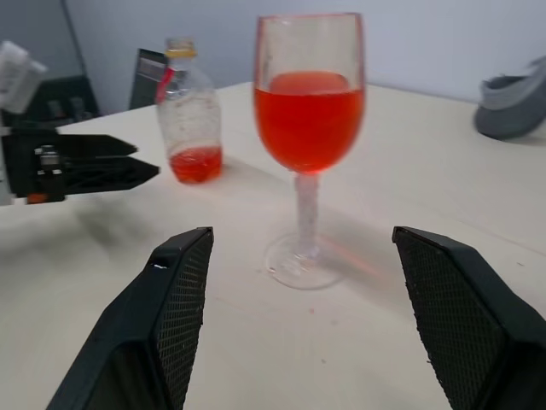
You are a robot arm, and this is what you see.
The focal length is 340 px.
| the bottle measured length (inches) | 6.2 |
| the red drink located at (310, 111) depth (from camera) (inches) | 7.1 |
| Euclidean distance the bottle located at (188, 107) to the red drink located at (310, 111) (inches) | 8.4 |
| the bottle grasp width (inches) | 2.6 |
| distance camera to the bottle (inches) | 14.0 |
